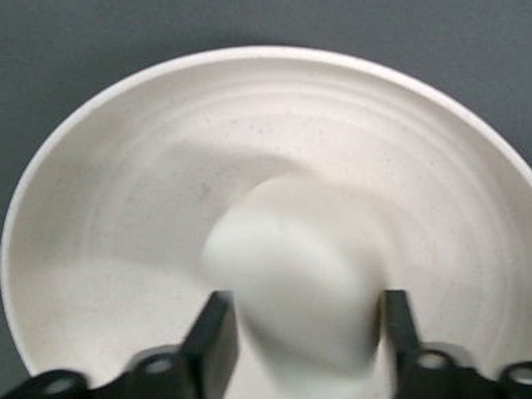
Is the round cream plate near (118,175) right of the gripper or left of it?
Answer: left
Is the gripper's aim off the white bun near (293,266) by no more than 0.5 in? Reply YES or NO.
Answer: NO
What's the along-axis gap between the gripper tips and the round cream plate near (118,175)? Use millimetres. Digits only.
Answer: 21
